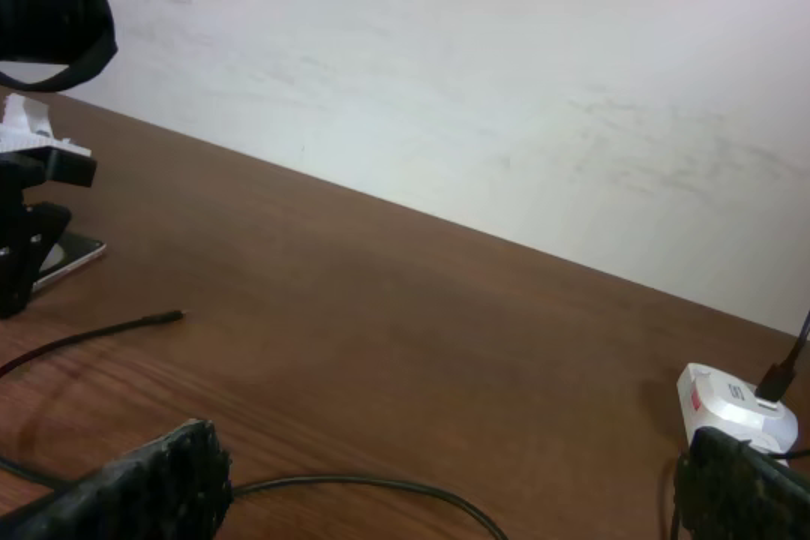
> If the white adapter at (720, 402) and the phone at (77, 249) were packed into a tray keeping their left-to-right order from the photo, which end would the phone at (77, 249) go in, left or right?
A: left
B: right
A: left
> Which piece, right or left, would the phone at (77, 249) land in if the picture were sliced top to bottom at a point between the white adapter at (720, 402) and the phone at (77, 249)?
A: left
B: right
A: left
